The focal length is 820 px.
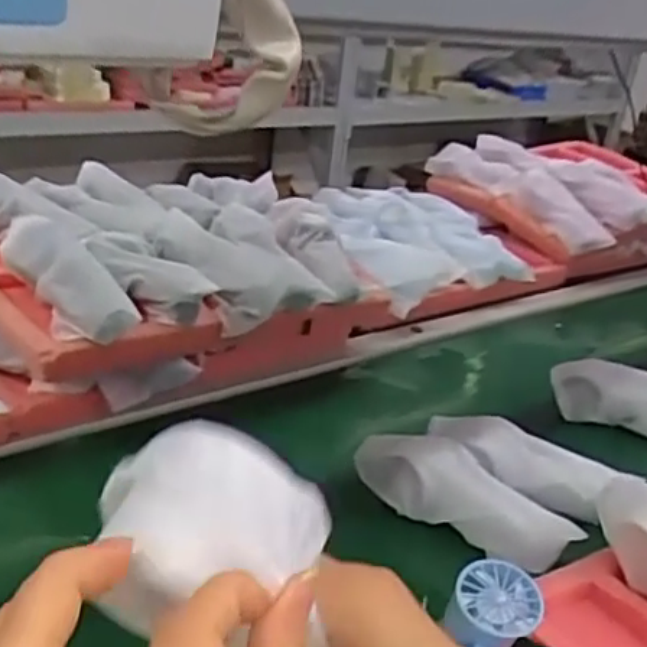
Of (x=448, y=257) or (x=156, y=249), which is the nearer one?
(x=156, y=249)

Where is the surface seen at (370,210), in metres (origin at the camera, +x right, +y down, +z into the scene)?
(0.068, -0.164, 1.200)

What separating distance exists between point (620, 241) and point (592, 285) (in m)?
0.08

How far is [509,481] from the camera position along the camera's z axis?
27.44 inches

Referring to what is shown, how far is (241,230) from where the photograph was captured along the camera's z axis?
91.4cm

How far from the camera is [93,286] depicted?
28.69 inches

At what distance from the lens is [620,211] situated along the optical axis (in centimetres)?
130.5

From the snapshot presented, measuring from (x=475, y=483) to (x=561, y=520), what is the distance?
75 mm

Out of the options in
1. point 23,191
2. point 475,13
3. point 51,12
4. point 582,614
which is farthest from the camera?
point 23,191

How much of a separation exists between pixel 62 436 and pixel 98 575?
55.5 centimetres

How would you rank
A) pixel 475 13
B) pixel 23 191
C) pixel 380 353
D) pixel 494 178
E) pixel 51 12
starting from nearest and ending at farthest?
pixel 51 12 < pixel 475 13 < pixel 23 191 < pixel 380 353 < pixel 494 178

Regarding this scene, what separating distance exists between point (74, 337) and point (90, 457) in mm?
113

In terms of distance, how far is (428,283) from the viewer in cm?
106.4

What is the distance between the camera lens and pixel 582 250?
1.25 metres

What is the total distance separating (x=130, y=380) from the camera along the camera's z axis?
76.1 cm

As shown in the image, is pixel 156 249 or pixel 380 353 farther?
pixel 380 353

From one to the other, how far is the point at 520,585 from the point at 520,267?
73.3 centimetres

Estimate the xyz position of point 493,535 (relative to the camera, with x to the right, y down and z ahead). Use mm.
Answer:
(136, 169, 649)

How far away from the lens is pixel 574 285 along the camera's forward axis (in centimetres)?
126.4

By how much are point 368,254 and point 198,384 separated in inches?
13.77

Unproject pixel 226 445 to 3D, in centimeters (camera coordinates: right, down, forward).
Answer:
(-3.1, 3.9, 26.3)

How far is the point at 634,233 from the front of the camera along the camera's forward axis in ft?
4.27

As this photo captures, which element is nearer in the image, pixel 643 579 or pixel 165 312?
pixel 643 579
